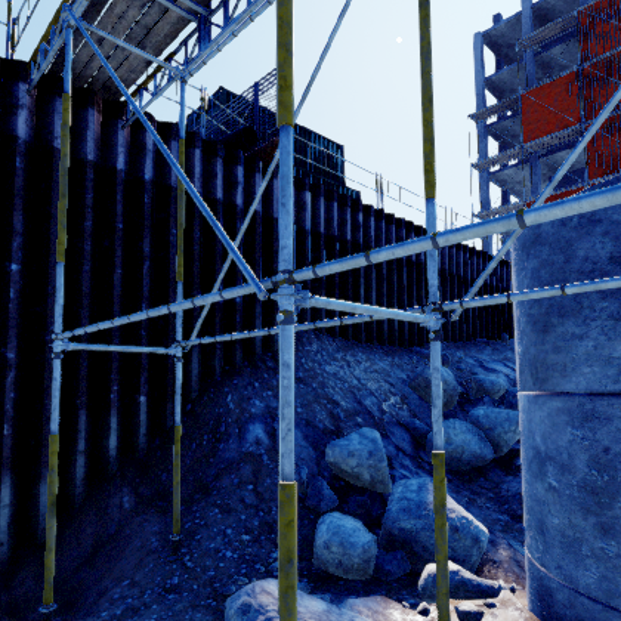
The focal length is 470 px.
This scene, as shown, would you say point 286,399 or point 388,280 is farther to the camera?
point 388,280

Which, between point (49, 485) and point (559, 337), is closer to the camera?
point (559, 337)

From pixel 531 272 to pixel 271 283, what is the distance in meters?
2.66

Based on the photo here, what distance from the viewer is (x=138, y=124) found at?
905 centimetres

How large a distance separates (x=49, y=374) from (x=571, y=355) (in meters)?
7.13

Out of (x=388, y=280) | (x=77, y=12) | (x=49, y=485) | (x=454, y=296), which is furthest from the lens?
(x=454, y=296)

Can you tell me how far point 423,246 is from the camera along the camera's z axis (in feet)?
6.47

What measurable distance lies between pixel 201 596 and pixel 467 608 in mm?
3061

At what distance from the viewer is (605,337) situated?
337 cm

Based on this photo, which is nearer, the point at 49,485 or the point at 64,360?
the point at 49,485

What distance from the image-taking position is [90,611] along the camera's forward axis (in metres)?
5.62

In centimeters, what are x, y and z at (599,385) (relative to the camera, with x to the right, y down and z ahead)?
(212, 55, 337)

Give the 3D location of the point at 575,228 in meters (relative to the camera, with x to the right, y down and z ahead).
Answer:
(2.07, -0.63, 3.67)

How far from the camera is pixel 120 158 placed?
28.3 ft

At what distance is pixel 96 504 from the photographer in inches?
289

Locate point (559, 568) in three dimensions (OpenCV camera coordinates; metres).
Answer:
(2.00, 2.08, 3.60)

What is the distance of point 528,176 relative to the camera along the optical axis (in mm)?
38558

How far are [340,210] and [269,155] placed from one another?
2654 mm

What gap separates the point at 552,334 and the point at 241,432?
19.3ft

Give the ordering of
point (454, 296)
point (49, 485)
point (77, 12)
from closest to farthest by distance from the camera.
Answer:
point (49, 485) → point (77, 12) → point (454, 296)

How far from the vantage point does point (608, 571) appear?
3.18 meters

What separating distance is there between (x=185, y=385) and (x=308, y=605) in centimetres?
591

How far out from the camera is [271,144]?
10.8m
